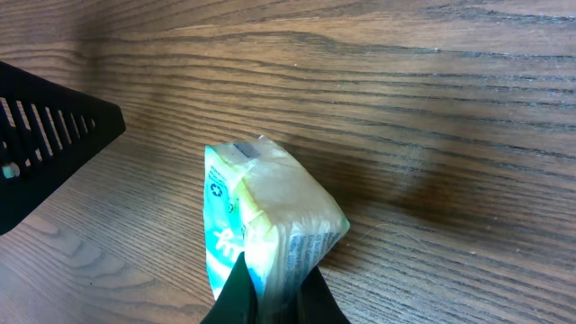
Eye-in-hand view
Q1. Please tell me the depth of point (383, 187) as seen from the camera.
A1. about 5 inches

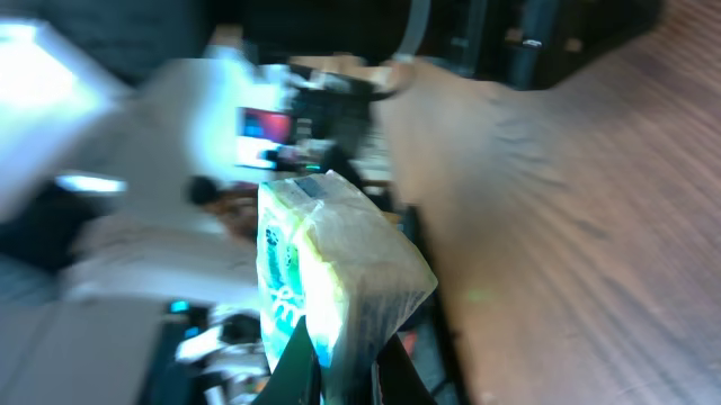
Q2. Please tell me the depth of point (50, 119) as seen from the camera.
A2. about 8 inches

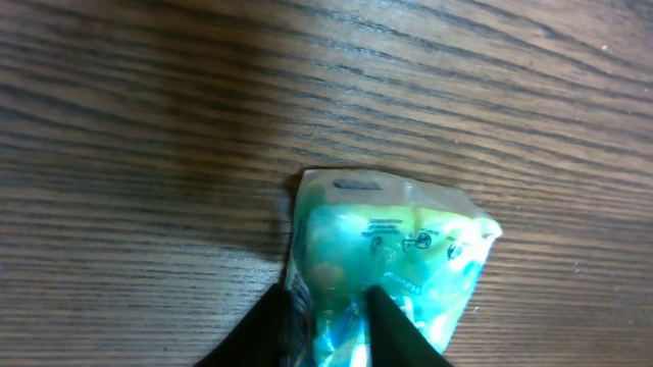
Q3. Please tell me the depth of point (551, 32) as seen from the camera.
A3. about 4 inches

